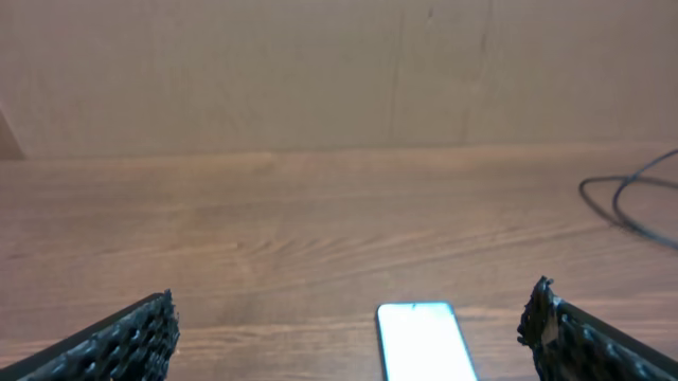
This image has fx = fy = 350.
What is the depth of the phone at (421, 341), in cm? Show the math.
True size ≈ 7.7 cm
Opposite edges: (380, 341), (463, 341)
Size in the image = 463 - 380 = 83 px
Depth = focal length · true size / size in the image = 350 · 7.7 / 83 = 32.5 cm
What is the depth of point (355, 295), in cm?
36.7
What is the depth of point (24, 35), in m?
0.513
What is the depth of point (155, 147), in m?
0.623
